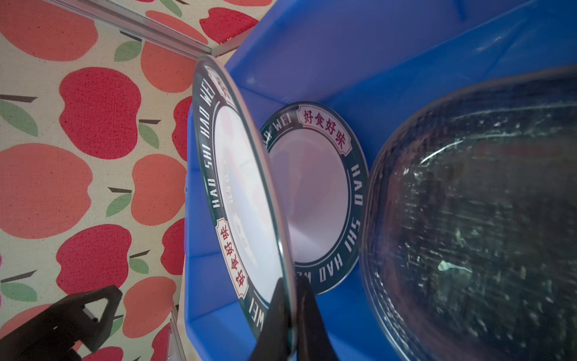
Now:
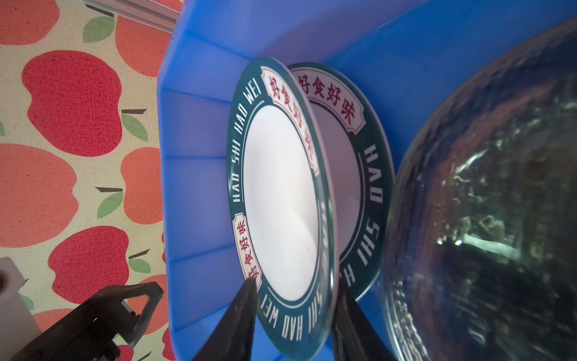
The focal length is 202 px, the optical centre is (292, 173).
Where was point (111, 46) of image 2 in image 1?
[137, 65]
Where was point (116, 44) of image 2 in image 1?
[140, 64]
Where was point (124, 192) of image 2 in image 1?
[133, 194]
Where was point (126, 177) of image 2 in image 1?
[136, 180]
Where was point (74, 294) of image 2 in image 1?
[75, 289]
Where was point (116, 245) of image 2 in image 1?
[119, 244]
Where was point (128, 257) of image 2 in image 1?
[129, 256]
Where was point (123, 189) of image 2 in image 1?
[132, 191]
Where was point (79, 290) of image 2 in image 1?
[80, 285]
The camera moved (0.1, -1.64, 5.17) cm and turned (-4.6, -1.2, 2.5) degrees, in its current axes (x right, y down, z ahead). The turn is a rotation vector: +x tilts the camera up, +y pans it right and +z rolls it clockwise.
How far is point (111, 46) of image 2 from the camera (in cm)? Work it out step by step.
Match in image 1: (137, 65)
Lens distortion: small, but non-square pixels can throw off triangulation
Estimated depth: about 40.7 cm
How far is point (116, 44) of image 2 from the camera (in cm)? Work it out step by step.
Match in image 1: (140, 64)
Lens distortion: small, but non-square pixels can throw off triangulation
Estimated depth: about 41.1 cm
